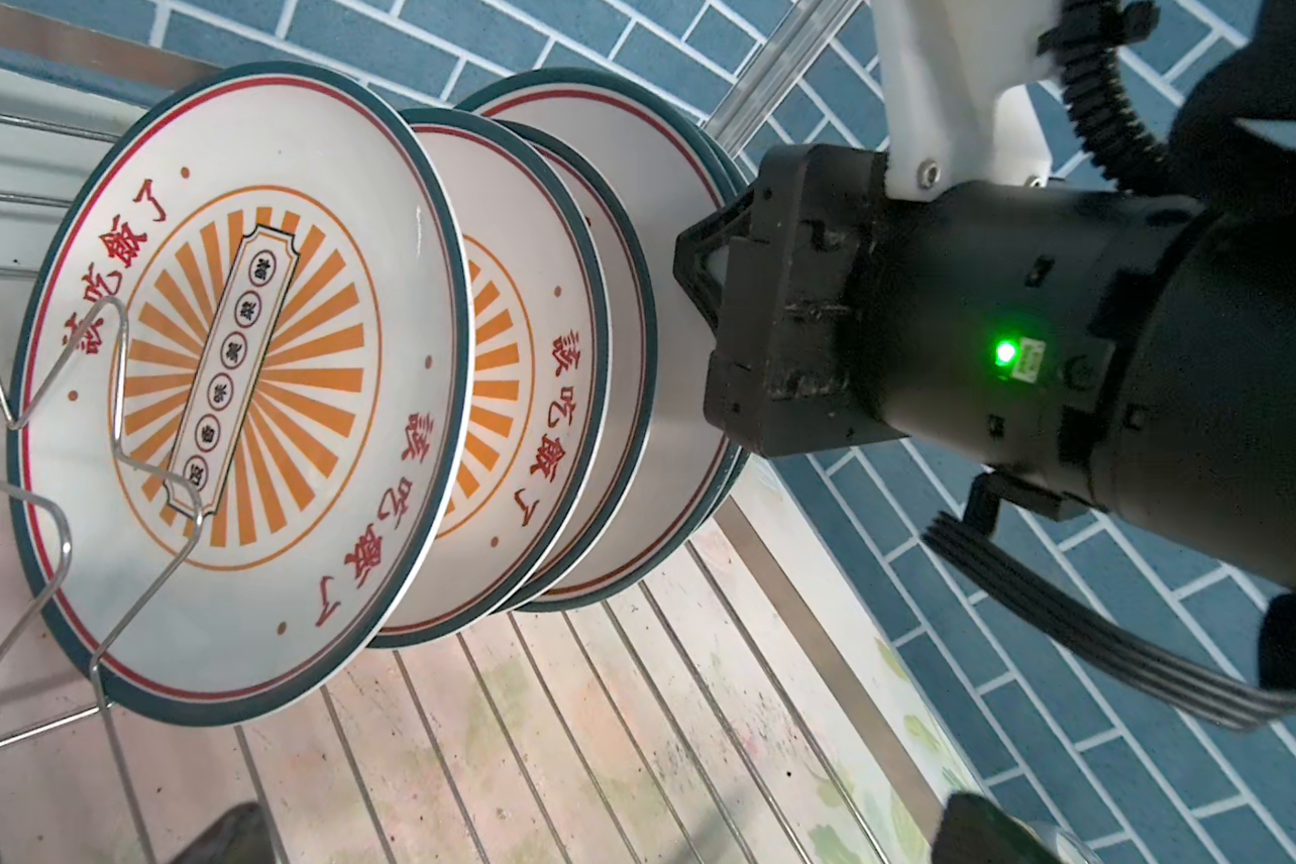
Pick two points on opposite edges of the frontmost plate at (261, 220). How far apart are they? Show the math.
True size ~ 18.2 cm
Edge pixels: (210, 724), (270, 63)
Size in pixels = sqrt((270 - 210)**2 + (724 - 63)**2) = 664 px
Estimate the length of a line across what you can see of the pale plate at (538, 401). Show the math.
True size ~ 15.0 cm
Edge pixels: (485, 612), (514, 132)
Size in pixels = sqrt((514 - 485)**2 + (612 - 132)**2) = 481 px
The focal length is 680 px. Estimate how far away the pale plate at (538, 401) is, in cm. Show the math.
Distance from the camera = focal length * true size / size in pixels = 680 * 15.0 / 481 = 21.2 cm
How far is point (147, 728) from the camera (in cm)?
22.7
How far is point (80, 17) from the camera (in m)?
0.37
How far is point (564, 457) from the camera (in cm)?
21.8
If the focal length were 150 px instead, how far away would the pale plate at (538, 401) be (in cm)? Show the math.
Distance from the camera = focal length * true size / size in pixels = 150 * 15.0 / 481 = 4.7 cm
